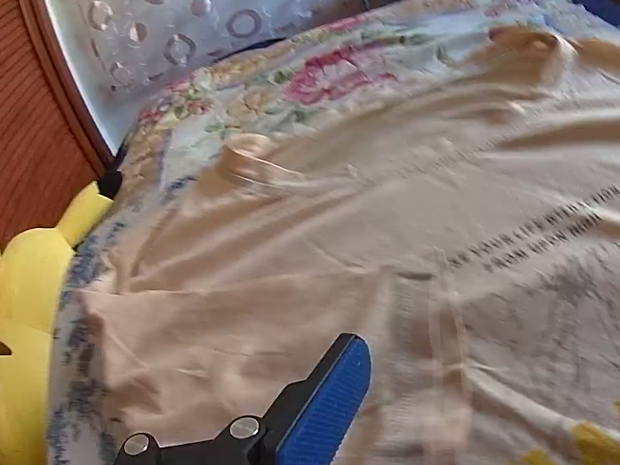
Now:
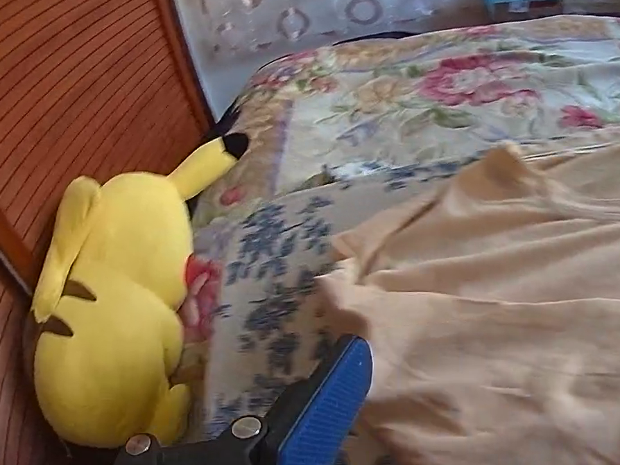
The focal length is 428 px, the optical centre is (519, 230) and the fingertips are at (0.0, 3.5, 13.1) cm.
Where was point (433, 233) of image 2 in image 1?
[176, 236]
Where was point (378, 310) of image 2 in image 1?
[113, 311]
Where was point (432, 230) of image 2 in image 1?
[174, 233]
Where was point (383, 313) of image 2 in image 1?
[116, 314]
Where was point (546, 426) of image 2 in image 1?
[210, 403]
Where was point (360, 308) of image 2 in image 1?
[101, 312]
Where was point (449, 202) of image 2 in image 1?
[186, 204]
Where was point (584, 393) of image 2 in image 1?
[252, 373]
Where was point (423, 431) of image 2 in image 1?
[140, 412]
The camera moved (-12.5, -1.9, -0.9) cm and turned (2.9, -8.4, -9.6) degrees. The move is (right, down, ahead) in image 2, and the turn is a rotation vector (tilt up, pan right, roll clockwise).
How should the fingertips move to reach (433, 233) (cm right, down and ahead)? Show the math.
Same point in image 1: (176, 236)
Lens distortion: too large to triangulate
Depth by eye ≈ 22.2 cm
Right of the camera = (x - centre x) * depth / focal length = (433 - 519) * 22.2 / 428 = -4.5 cm
Down from the camera = (y - centre y) * depth / focal length = (233 - 230) * 22.2 / 428 = 0.2 cm
From the fingertips = (right, down, depth) - fingertips = (-4.5, 0.2, 22.2) - (0.0, 3.5, 13.1) = (-4.5, -3.3, 9.1) cm
Between the fingers? no
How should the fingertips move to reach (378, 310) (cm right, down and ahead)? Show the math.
Same point in image 1: (113, 311)
Lens distortion: too large to triangulate
Depth by eye ≈ 18.3 cm
Right of the camera ≈ -6.4 cm
Down from the camera ≈ 3.6 cm
From the fingertips = (right, down, depth) - fingertips = (-6.4, 3.6, 18.3) - (0.0, 3.5, 13.1) = (-6.4, 0.1, 5.2) cm
Between the fingers? no
